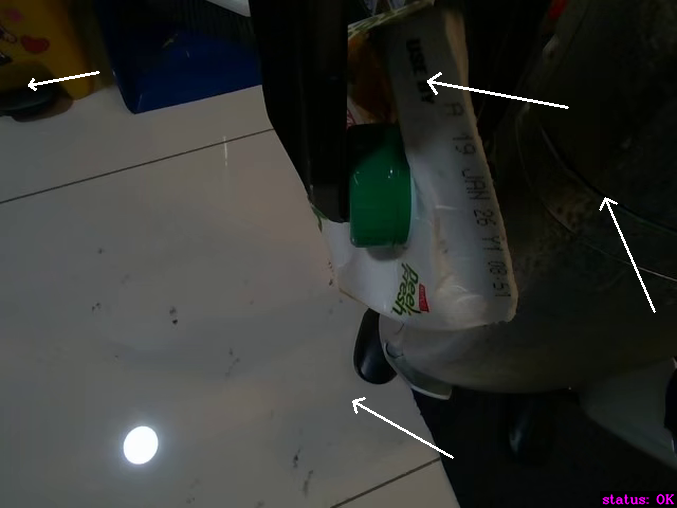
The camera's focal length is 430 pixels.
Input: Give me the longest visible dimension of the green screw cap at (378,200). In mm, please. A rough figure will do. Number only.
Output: 25
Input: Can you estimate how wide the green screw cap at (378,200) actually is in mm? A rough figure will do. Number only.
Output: 12
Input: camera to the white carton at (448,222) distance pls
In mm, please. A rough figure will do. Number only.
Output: 82
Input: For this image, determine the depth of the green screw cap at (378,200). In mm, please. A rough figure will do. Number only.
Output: 84
